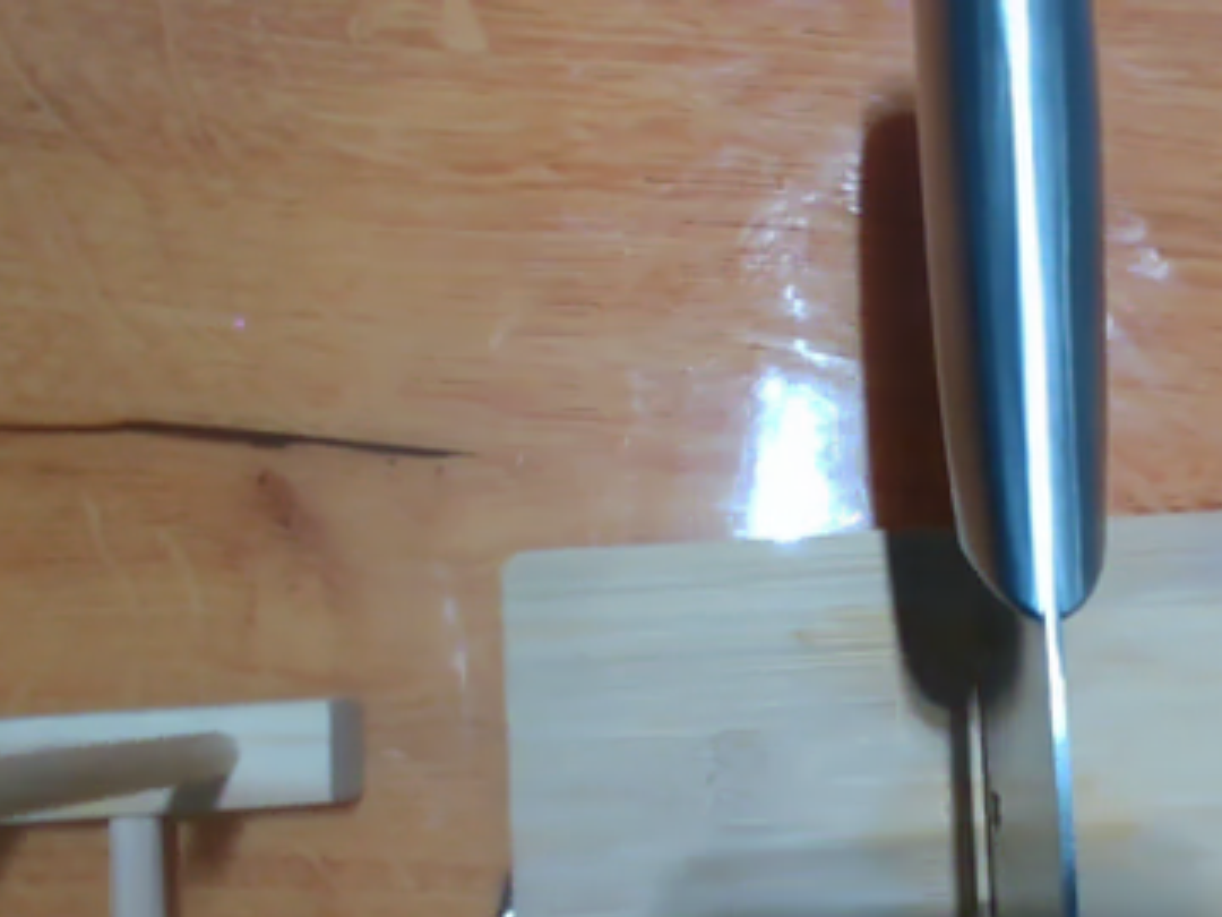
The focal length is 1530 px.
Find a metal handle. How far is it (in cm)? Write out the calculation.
Location: (1013, 388)
Edges: (935, 311), (1101, 303)
Span in the image = √((1101 − 935)² + (311 − 303)²) = 166 px
Physical span ≈ 1.9 cm
Distance = focal length × physical span ÷ span in the image = 1530 × 1.9 ÷ 166 = 17.5 cm
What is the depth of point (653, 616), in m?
0.287
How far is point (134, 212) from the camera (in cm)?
31.0
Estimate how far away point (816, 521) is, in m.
0.305
